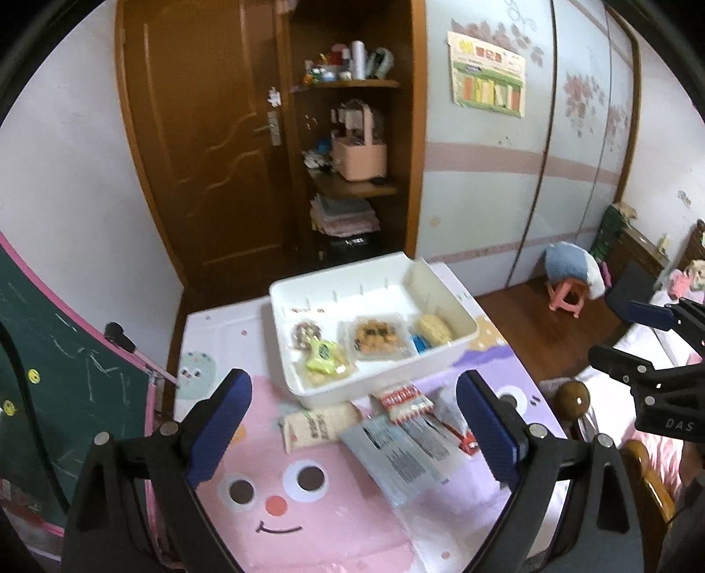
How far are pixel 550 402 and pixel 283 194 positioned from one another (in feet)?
5.02

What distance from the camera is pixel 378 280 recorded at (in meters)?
0.58

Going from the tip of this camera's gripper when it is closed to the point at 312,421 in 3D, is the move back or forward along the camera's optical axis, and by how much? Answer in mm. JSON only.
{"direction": "forward", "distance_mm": 254}

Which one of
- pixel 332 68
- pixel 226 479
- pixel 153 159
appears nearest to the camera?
pixel 226 479

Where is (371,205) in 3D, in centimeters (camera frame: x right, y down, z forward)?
(10.5, -46.3, 128.7)

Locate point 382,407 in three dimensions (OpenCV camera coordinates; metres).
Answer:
(0.052, 0.175, 0.409)

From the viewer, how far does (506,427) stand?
0.225ft

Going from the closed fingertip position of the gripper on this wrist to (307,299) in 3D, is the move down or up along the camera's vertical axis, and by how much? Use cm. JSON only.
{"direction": "up", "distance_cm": 3.4}

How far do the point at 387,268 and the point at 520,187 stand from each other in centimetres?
99.6

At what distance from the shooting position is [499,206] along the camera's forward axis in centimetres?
109.2

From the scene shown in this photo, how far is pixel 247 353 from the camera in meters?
0.50

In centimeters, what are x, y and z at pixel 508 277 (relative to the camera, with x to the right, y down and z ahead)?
(98.9, -13.5, 148.7)

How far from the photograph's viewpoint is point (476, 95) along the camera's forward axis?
2.298 ft

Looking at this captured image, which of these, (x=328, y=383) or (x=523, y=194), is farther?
(x=523, y=194)

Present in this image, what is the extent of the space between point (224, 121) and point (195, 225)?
62.9 centimetres

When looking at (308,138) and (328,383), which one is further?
(308,138)

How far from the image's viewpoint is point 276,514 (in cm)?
28.5

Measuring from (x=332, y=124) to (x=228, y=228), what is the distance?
0.83m

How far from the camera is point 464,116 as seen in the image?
29.87 inches

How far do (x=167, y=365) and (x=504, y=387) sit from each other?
56.84 inches

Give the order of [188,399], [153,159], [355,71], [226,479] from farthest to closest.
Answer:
[153,159] > [355,71] > [188,399] > [226,479]

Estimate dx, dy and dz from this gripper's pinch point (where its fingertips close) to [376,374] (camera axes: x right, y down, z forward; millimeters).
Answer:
(37, 73, 242)

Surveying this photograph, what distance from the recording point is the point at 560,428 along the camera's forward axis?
334 millimetres

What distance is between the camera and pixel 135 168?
976mm

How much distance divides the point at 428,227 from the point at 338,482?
99.0 centimetres

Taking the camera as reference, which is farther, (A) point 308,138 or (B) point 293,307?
(A) point 308,138

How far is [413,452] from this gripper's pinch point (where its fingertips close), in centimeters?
25.9
